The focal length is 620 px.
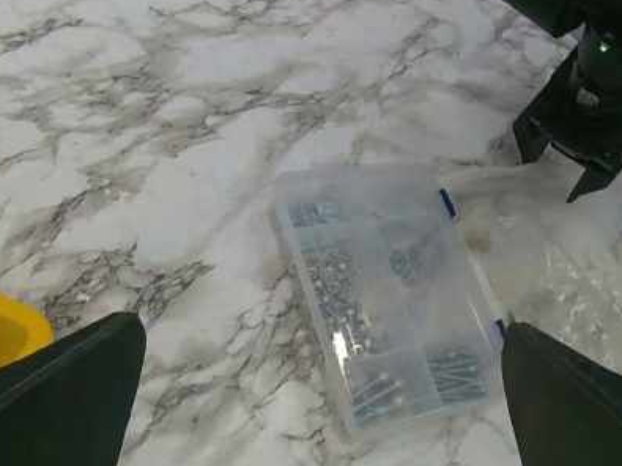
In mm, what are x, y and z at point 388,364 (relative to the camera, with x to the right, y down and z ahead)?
(57, 97, 447)

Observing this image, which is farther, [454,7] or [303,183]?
[454,7]

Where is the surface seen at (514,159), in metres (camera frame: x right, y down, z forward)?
(0.202, -0.073, 0.607)

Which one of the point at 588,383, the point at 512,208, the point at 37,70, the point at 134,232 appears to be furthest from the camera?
the point at 512,208

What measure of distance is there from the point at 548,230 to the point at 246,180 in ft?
0.942

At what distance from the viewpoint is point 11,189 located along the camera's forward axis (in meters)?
0.445

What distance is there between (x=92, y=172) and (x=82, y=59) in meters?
0.113

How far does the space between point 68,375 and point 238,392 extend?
1.032 ft

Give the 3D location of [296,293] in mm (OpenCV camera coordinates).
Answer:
(-10, 46, 463)

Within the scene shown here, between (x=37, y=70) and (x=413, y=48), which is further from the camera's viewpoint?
(x=413, y=48)

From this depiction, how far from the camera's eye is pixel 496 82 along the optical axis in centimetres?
66.0

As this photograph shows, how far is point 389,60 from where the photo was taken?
0.628 meters

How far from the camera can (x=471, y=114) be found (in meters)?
0.623

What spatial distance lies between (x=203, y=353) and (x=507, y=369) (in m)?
0.312

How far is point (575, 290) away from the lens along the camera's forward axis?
54.3cm

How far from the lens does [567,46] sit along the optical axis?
0.733 metres

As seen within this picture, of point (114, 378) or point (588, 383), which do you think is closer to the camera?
point (588, 383)

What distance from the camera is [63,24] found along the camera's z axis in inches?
21.03

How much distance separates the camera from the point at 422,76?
0.629m

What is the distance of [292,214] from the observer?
465 mm

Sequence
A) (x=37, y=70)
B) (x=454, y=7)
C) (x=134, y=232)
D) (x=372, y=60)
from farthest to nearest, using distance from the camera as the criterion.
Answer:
(x=454, y=7) > (x=372, y=60) > (x=37, y=70) > (x=134, y=232)

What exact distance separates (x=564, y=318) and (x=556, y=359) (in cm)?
45.2

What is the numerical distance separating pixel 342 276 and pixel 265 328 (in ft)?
0.241
